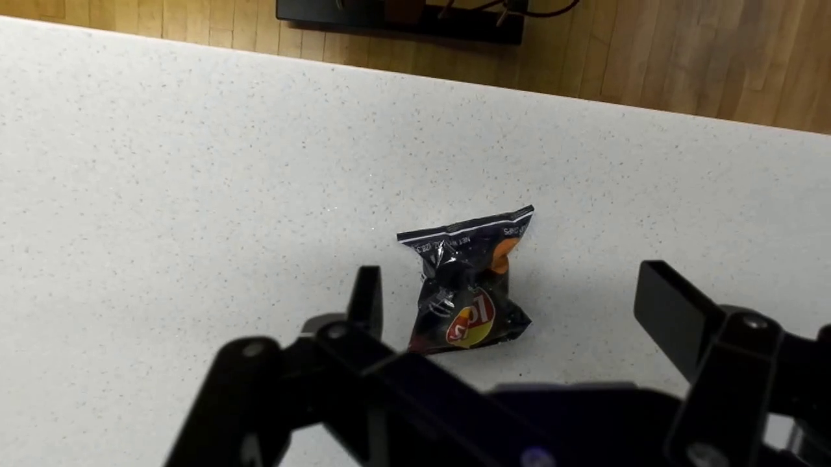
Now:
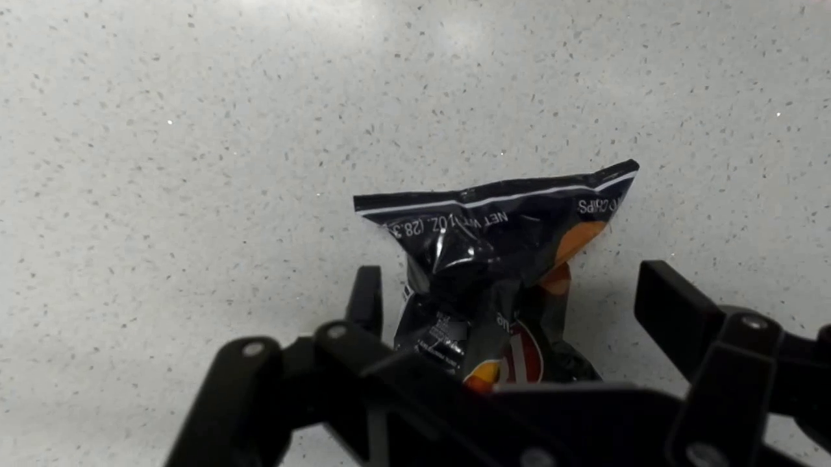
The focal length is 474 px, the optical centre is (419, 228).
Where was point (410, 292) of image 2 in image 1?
[425, 277]
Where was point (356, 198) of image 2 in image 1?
[398, 234]
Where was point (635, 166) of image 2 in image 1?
[532, 208]
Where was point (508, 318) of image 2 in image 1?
[472, 287]
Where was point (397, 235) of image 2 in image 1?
[418, 251]
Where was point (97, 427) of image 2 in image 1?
hidden
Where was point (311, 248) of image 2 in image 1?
[370, 257]
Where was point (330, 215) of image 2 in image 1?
[379, 239]
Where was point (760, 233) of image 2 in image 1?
[613, 233]
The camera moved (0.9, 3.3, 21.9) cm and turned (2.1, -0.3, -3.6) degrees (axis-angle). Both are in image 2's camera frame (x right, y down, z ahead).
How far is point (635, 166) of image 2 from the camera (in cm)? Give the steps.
Match in image 1: (532, 208)
Lens distortion: small
Without the rotation = (532, 208) rotated by (-2.1, 0.3, 3.6) degrees = (535, 233)
Disparity in x = 535 - 635 = -100 px
Pixels from centre = 535 - 419 = 116 px
Depth = (focal length · move right - pixels from centre · move ahead) / disparity = (474 · 0.9 - 116 · 21.9) / (-100) = (426.6 - 2540.4) / (-100) = -2113.8 / (-100) = 21.1 cm
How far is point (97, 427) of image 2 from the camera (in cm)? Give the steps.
Match in image 1: hidden, so can't triangulate
Estimated depth ≈ 26.2 cm
